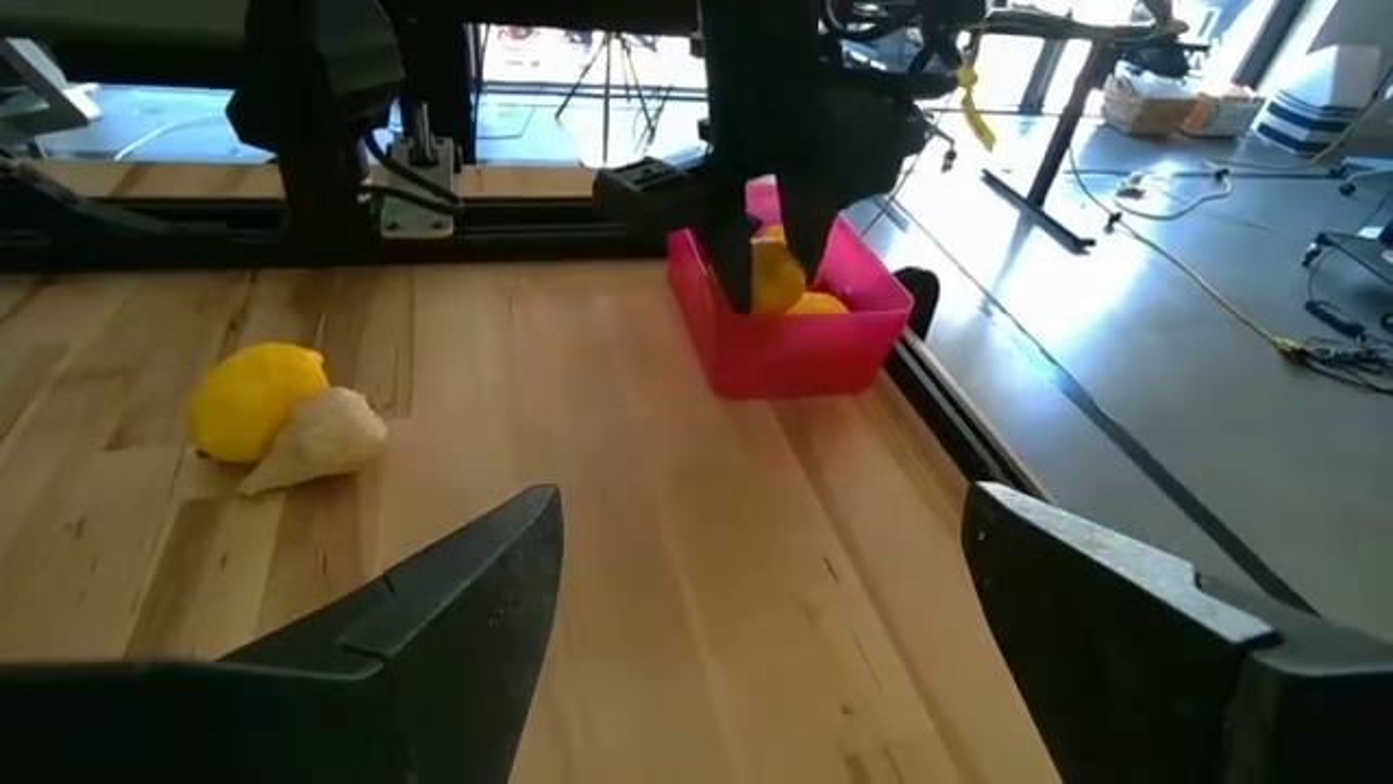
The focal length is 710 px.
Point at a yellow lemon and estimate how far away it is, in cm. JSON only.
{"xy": [775, 273], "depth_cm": 39.7}
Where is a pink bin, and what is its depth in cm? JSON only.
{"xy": [771, 356], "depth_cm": 42.0}
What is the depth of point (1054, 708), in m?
0.083
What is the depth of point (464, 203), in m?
0.566
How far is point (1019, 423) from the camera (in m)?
1.931
